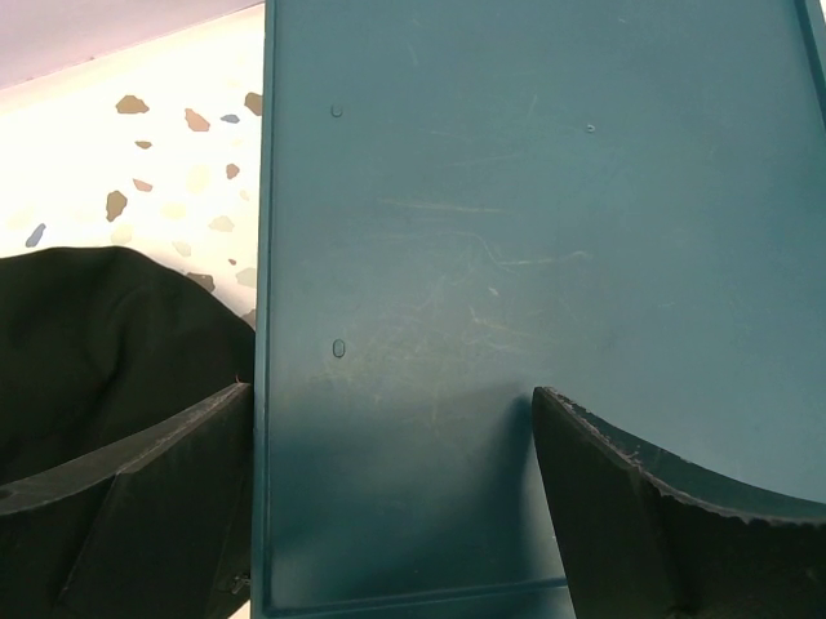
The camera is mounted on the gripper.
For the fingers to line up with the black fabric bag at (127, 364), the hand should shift 14 cm to the left.
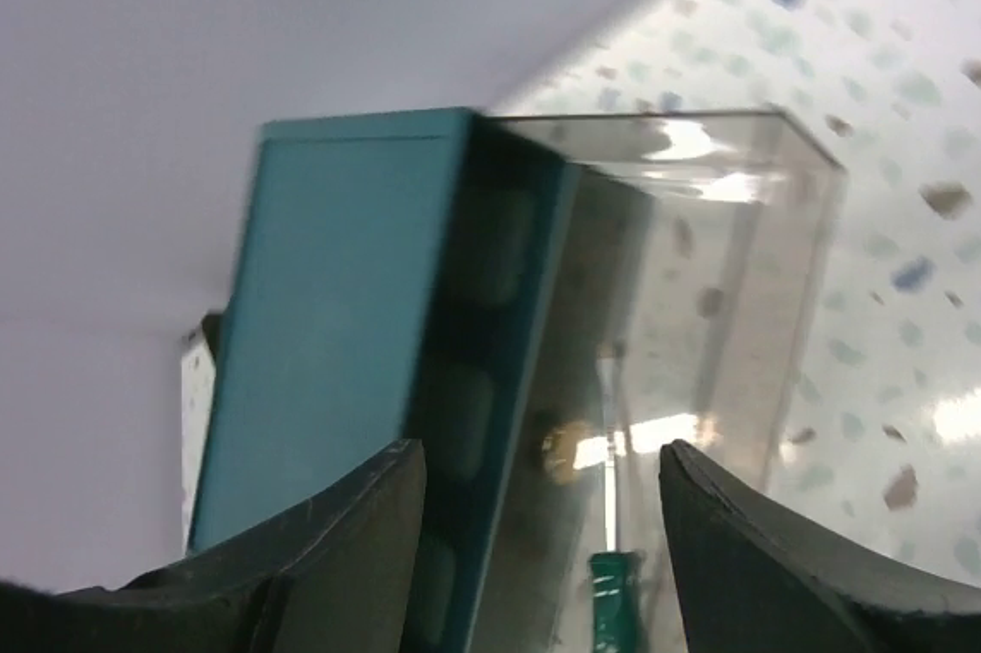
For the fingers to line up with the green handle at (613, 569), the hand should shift 3 cm to the right.
